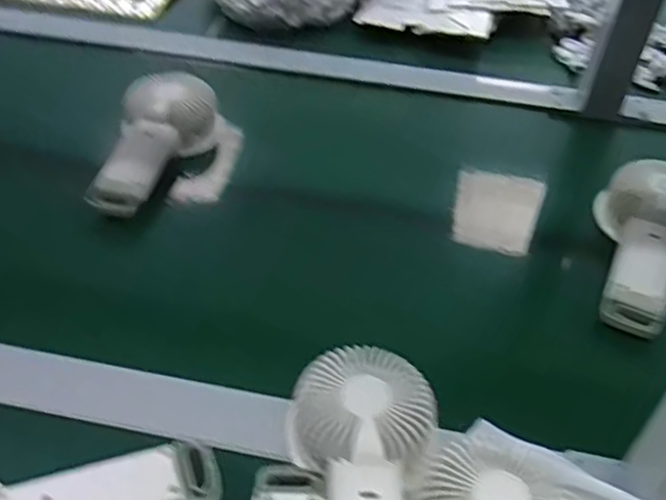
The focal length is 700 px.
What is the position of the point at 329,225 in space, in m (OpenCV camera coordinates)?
(-0.005, -0.034, 1.002)

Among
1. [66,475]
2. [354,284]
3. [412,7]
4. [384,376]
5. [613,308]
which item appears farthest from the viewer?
[354,284]

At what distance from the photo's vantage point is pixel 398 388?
16.11 inches

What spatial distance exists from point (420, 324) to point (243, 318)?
0.863ft

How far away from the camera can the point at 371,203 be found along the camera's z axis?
1.00m

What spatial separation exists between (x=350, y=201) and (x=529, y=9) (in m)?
0.35

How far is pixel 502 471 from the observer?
364mm

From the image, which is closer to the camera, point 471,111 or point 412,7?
point 412,7

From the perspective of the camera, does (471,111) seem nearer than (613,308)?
No

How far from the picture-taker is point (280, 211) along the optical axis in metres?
0.97

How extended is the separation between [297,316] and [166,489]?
677mm

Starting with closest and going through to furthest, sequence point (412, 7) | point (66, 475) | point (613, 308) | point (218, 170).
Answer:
point (66, 475) → point (613, 308) → point (218, 170) → point (412, 7)

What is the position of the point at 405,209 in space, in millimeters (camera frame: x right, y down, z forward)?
(104, -58, 1011)

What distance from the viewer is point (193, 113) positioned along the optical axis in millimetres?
631

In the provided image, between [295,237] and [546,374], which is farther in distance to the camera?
[295,237]

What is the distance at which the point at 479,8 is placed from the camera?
79.4 centimetres

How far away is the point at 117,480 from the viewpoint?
1.222 ft

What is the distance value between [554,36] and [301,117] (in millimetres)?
324

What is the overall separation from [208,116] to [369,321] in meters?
0.49

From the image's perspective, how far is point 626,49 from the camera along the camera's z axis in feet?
2.15

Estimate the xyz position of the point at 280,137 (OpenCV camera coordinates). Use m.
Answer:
(-0.069, -0.147, 0.919)

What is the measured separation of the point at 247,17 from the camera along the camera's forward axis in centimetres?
78.2

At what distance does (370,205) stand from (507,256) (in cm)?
21.1
